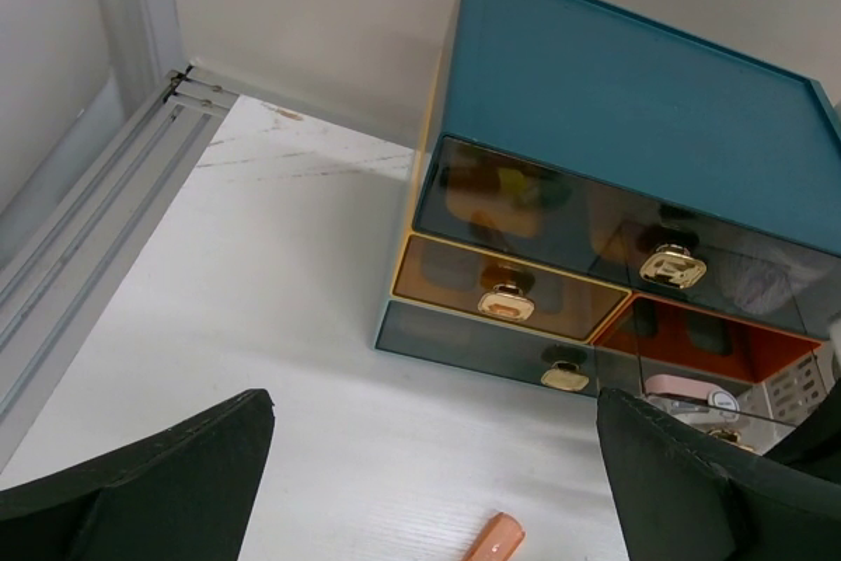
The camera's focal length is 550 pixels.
The sideways correction needed to align the end effector with the orange cap is 4.4 cm to the right.
Compared with the fingertips, the small gold drawer knob at pixel column 670, row 268 sits off to the side by 14.5 cm to the right.
Looking down the gripper's axis, the fingertips are behind the orange cap by 6.4 cm.
